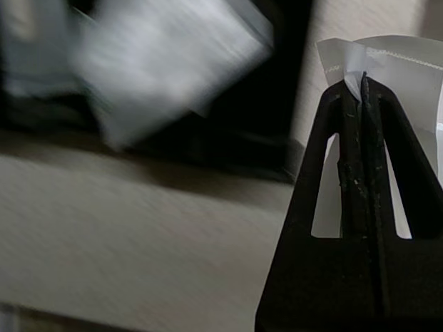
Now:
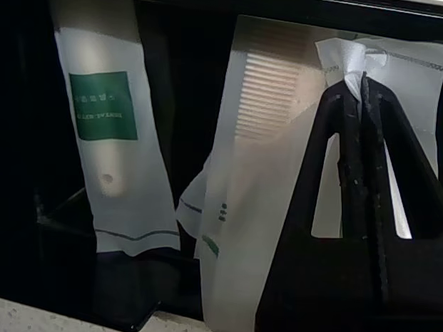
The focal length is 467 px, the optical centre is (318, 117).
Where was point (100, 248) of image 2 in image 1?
[6, 87]
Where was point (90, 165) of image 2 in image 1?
[3, 11]
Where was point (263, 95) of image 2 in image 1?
out of view
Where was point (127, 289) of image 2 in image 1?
[32, 116]
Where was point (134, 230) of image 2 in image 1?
[41, 73]
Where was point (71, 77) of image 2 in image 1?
out of view
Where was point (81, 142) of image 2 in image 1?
out of view
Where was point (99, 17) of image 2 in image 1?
out of view
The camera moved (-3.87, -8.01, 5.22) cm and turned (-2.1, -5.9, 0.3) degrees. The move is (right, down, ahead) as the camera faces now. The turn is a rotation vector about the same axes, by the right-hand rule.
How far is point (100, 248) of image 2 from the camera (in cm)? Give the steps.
Match in image 1: (6, 87)
Lens distortion: small
Corrected for the turn = (6, 87) rotated by (2.1, 5.9, -0.3) degrees = (70, 73)
Parallax in y = 73 - 248 = -175 px
Pixels from centre = 73 - 117 = -44 px
Depth = (focal length * move down - pixels from centre * move ahead) / parallax = (467 * (-8.01) - (-44) * 5.22) / (-175) = (-3740.67 - (-229.68)) / (-175) = -3510.99 / (-175) = 20.1 cm
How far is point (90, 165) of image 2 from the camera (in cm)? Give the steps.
Match in image 1: (3, 11)
Lens distortion: small
Corrected for the turn = (3, 11) rotated by (2.1, 5.9, -0.3) degrees = (66, 1)
Parallax in y = 1 - 165 = -164 px
Pixels from centre = 1 - 117 = -116 px
Depth = (focal length * move down - pixels from centre * move ahead) / parallax = (467 * (-8.01) - (-116) * 5.22) / (-164) = (-3740.67 - (-605.52)) / (-164) = -3135.15 / (-164) = 19.1 cm
